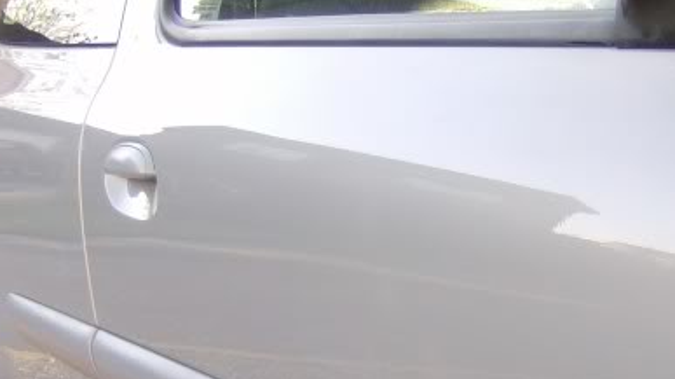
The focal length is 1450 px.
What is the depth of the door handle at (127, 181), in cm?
189.0
